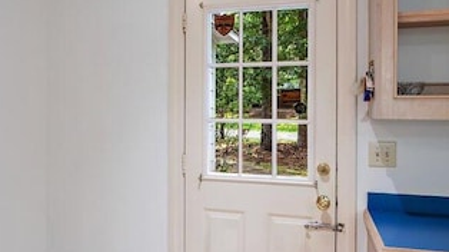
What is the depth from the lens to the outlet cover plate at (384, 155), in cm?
191.2
